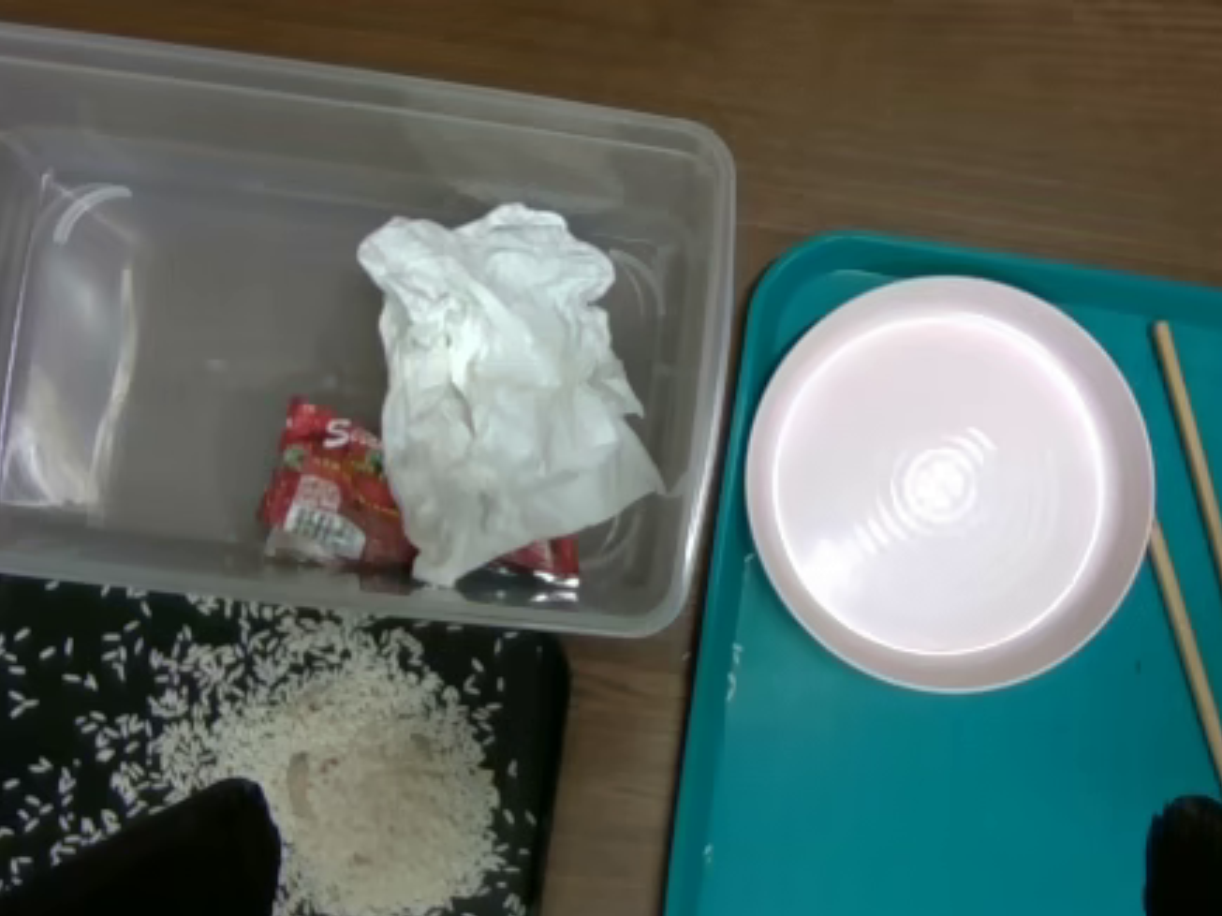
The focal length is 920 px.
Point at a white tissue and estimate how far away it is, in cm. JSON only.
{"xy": [518, 462], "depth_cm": 37.5}
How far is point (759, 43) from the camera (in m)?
0.44
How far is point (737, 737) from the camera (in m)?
0.41
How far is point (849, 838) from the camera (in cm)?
41.5
